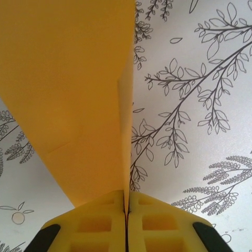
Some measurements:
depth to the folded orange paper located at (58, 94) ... 4 inches
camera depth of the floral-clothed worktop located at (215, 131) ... 4 inches
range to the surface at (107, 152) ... 4 inches
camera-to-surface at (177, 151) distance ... 4 inches
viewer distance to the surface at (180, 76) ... 4 inches
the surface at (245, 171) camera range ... 4 inches
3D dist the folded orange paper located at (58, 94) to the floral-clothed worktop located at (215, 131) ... 3 inches
